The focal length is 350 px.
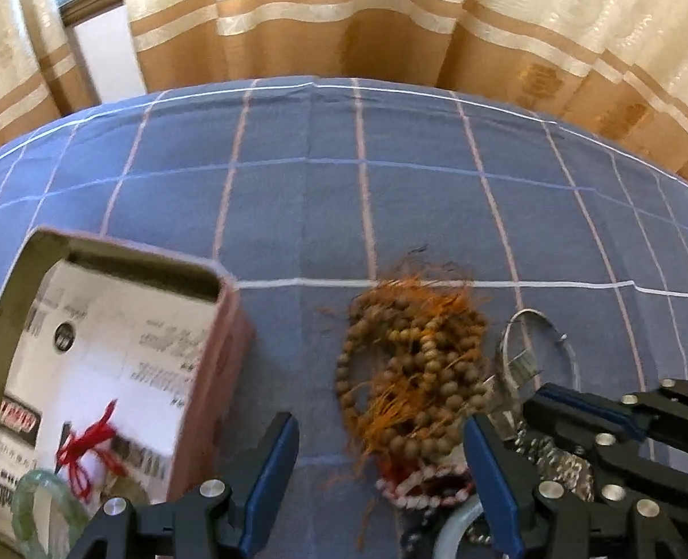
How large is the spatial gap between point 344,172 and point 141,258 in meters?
0.137

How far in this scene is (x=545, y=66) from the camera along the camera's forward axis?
0.494 m

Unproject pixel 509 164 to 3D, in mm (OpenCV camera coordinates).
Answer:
(127, -95, 247)

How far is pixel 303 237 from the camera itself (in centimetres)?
20.2

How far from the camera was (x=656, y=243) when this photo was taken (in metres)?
0.235

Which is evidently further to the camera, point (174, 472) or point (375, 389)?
point (375, 389)

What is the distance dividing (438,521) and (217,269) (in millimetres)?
148

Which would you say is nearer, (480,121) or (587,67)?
(480,121)

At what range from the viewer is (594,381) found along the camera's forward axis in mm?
169

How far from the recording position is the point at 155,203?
20.8cm

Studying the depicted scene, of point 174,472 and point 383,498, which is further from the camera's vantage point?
point 383,498

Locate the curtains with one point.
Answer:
(376,11)

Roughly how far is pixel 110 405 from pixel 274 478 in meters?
0.111

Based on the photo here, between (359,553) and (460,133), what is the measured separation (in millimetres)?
292

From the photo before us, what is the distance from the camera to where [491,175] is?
23.9 centimetres

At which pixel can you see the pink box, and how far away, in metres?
[217,369], 0.133 metres

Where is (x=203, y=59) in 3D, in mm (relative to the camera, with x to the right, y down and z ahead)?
(-276, -430, 541)

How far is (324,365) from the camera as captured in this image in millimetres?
169

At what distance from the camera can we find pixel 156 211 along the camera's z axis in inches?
8.10
